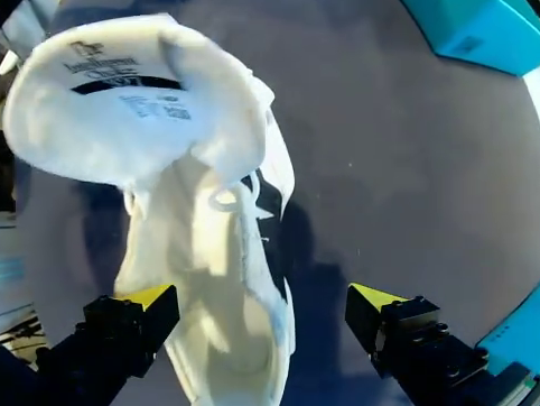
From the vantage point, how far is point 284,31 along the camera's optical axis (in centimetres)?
20.9

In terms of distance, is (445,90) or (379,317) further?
(445,90)

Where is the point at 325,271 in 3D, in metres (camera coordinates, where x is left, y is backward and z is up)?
(-0.049, -0.200, -0.061)

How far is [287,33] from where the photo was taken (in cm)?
20.9

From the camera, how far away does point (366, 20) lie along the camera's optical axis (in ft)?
0.69

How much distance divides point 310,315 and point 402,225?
4.77 inches

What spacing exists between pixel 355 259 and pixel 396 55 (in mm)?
234

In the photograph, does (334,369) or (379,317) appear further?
(334,369)

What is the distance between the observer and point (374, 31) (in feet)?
0.69

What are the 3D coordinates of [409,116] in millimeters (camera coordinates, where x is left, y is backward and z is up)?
(-148, -205, 91)

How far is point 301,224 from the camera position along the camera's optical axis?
7.92 inches

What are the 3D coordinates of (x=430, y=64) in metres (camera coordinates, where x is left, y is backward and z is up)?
(-0.204, -0.208, 0.173)

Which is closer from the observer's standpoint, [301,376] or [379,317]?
[379,317]

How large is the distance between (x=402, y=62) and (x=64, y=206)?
1.420ft

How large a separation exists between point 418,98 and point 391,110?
47 millimetres

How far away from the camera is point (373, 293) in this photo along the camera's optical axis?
92mm

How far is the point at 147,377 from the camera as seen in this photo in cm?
19.3

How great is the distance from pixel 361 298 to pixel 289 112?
170 mm

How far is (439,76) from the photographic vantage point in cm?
20.7

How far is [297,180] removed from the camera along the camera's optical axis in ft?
0.66

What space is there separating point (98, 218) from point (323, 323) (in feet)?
0.82
